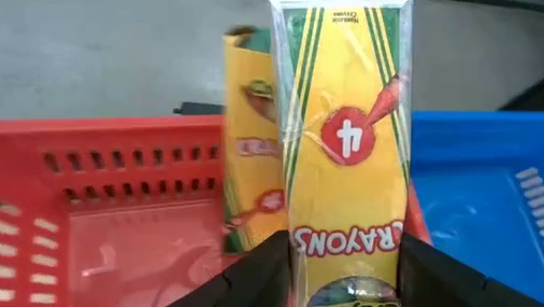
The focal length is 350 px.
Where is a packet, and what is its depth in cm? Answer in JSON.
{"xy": [342, 37], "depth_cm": 9.6}
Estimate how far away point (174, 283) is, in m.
0.152
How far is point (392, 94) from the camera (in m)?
0.100
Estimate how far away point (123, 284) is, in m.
0.146
